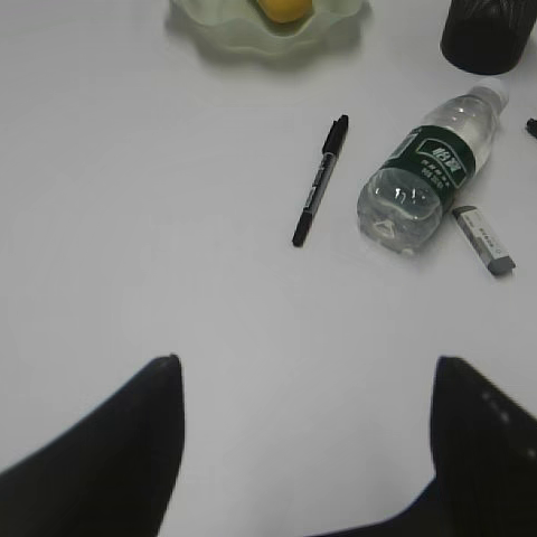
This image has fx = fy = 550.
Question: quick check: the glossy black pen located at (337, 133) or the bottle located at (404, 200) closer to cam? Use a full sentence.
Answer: From the camera's viewpoint, the closer of the glossy black pen located at (337, 133) and the bottle located at (404, 200) is the bottle.

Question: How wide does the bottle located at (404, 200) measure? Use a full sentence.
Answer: The width of the bottle located at (404, 200) is 2.1in.

